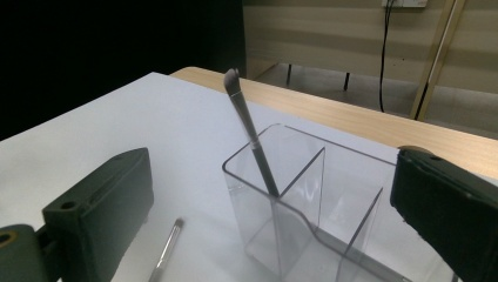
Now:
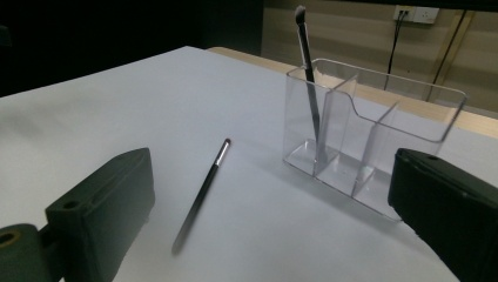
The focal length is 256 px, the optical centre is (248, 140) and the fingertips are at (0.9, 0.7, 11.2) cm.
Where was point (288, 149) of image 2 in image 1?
[248, 236]
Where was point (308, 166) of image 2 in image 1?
[274, 262]
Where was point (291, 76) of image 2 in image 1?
[229, 173]
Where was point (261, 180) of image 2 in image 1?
out of view
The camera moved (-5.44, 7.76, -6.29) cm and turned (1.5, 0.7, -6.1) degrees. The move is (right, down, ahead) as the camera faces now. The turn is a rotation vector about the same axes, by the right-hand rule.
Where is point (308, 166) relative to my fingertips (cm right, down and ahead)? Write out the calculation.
Match in image 1: (274, 262)
Lens distortion: small
Corrected for the turn = (274, 262) rotated by (-1.5, -0.7, 6.1) degrees = (258, 272)
Disparity in y = 272 - 166 = 106 px
Pixels from centre = 272 - 140 = 132 px
Depth = (focal length * move down - pixels from centre * move ahead) / disparity = (256 * 7.76 - 132 * (-6.29)) / 106 = (1986.56 - (-830.28)) / 106 = 2816.84 / 106 = 26.6 cm
Right of the camera = (x - centre x) * depth / focal length = (308 - 248) * 26.6 / 256 = 6.2 cm
Down from the camera = (y - centre y) * depth / focal length = (166 - 140) * 26.6 / 256 = 2.7 cm
Offset = (right, down, depth) - fingertips = (6.2, 2.7, 26.6) - (0.9, 0.7, 11.2) = (5.3, 2.0, 15.4) cm
Would the fingertips close on that exact spot? no
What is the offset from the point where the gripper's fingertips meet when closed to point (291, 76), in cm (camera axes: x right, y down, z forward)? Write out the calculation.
Match in image 1: (229, 173)
Lens distortion: small
Corrected for the turn = (229, 173) rotated by (-1.5, -0.7, 6.1) degrees = (222, 177)
Disparity in y = 177 - 76 = 101 px
Pixels from centre = 177 - 140 = 37 px
Depth = (focal length * move down - pixels from centre * move ahead) / disparity = (256 * 7.76 - 37 * (-6.29)) / 101 = (1986.56 - (-232.73)) / 101 = 2219.29 / 101 = 22.0 cm
Right of the camera = (x - centre x) * depth / focal length = (291 - 248) * 22.0 / 256 = 3.7 cm
Down from the camera = (y - centre y) * depth / focal length = (76 - 140) * 22.0 / 256 = -5.5 cm
Offset = (right, down, depth) - fingertips = (3.7, -5.5, 22.0) - (0.9, 0.7, 11.2) = (2.8, -6.2, 10.8) cm
Would the fingertips close on that exact spot? no
